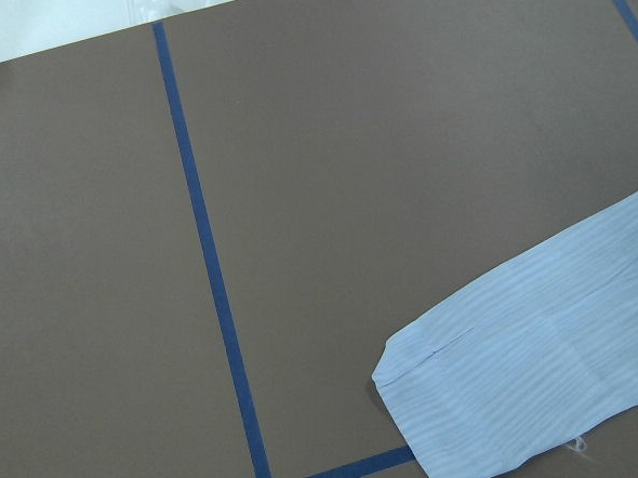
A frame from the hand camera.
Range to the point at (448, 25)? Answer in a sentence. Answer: The depth of the point at (448, 25) is 44.0 centimeters.
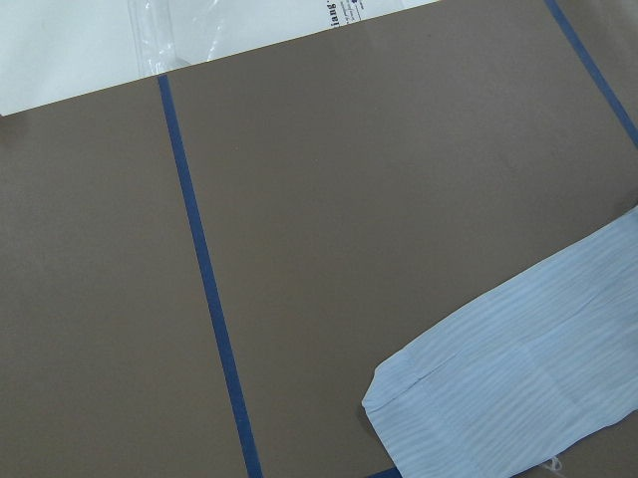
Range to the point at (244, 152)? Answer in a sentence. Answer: The depth of the point at (244, 152) is 42.2 centimeters.
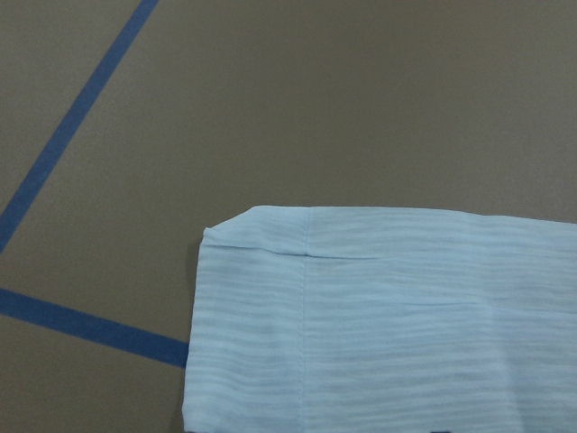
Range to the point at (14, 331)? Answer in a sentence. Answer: The depth of the point at (14, 331) is 17.5 centimeters.
